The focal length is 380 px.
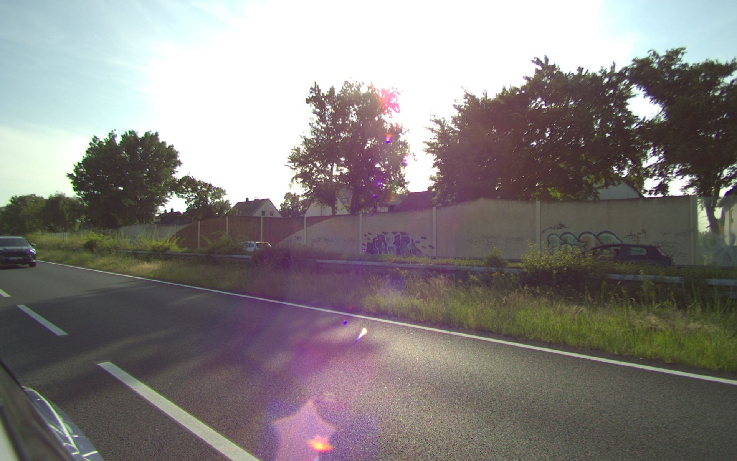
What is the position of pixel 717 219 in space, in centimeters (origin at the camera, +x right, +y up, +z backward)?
(1762, 45, -1902)

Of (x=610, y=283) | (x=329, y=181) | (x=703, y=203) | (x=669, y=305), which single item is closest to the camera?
(x=669, y=305)

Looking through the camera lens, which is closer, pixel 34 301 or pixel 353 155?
pixel 34 301

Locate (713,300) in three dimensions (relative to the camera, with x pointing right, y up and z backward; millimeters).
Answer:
(5472, -1080, -5986)

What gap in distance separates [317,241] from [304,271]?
726 inches

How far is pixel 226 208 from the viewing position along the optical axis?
49.0 meters

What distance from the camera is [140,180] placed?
61649 mm

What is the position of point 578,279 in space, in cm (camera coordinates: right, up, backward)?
(415, -93, -736)

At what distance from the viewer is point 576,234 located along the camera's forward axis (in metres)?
18.3

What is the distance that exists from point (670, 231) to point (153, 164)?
70.8 meters

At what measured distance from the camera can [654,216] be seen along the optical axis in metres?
16.4

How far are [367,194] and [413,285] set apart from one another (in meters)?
26.2

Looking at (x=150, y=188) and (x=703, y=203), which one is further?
(x=150, y=188)

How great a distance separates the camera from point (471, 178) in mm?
23399

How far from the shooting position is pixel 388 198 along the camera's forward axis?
33773 millimetres

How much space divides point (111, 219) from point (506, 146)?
76.6 m

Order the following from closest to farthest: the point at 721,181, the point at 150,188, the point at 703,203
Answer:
the point at 703,203
the point at 721,181
the point at 150,188

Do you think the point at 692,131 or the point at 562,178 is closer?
the point at 692,131

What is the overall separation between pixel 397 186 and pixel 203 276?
23116 mm

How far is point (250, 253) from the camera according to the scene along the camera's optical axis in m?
14.2

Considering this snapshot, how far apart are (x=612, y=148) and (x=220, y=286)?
2206cm

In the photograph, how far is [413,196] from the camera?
53.5 meters

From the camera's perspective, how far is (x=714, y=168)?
59.2 feet
